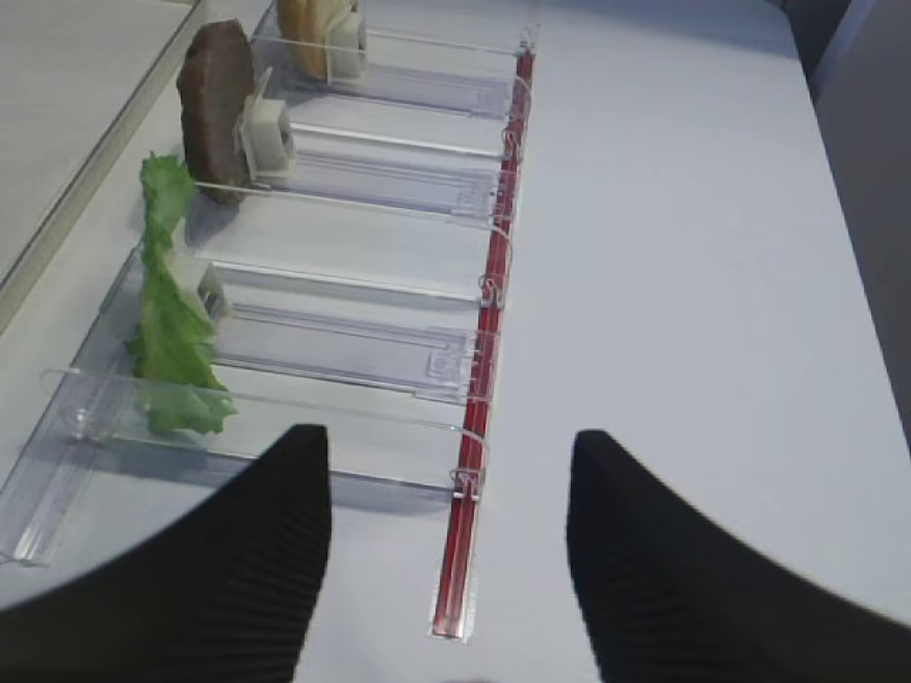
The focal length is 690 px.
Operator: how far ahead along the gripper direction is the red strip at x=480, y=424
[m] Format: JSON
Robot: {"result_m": 0.175}
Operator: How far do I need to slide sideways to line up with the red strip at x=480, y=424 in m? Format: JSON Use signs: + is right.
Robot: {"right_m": 0.011}
